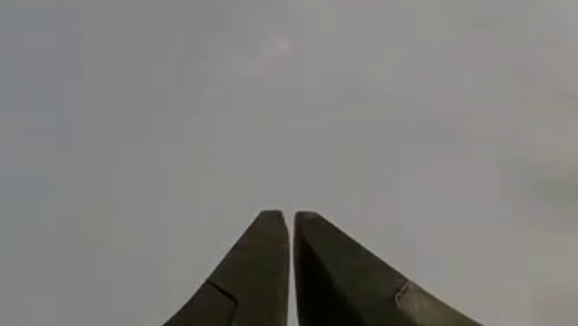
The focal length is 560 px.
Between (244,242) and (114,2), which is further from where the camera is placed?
(114,2)

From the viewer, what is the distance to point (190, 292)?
0.227 metres

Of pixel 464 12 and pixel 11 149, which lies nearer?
pixel 11 149

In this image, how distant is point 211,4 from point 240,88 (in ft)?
0.244

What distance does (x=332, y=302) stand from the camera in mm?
79

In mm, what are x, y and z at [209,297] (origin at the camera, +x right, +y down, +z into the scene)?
(-10, 17, 71)

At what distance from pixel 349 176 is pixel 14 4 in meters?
0.210

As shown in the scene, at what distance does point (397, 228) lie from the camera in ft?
0.887

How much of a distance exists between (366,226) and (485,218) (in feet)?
0.211

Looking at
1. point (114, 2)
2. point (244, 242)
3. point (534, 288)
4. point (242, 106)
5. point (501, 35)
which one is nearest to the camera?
point (244, 242)

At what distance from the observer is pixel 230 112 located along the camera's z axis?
29.1cm

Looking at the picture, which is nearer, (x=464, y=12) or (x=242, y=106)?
(x=242, y=106)

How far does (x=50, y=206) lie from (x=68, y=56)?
9.5 cm

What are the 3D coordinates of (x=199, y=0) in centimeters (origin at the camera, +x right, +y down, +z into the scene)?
(-5.6, -10.0, 34.2)

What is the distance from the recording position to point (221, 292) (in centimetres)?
7.2

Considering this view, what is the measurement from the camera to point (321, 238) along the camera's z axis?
0.093 meters

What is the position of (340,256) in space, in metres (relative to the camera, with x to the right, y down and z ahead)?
(0.008, 0.014, 0.086)

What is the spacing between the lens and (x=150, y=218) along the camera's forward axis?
24.3cm

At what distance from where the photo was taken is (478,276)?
264 mm

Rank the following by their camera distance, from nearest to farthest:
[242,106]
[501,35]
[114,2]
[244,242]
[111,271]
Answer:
[244,242]
[111,271]
[242,106]
[114,2]
[501,35]

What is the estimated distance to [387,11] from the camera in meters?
0.378

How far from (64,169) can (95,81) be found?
5.8 cm

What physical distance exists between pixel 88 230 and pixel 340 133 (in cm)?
13.7
